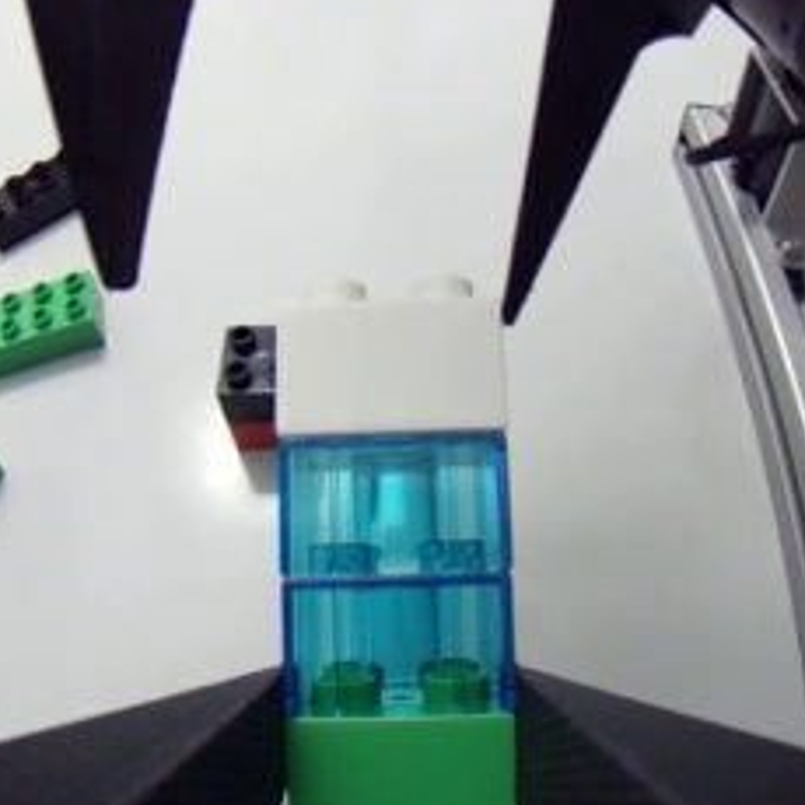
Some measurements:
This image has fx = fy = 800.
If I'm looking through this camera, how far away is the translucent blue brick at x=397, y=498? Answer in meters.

0.109 meters

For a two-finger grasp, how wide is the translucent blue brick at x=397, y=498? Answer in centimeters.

1.9 centimeters

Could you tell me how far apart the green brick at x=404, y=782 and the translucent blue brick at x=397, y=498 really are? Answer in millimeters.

39 millimeters

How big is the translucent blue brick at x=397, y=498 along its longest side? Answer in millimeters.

31 millimeters

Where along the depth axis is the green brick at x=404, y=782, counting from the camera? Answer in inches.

4.0 inches

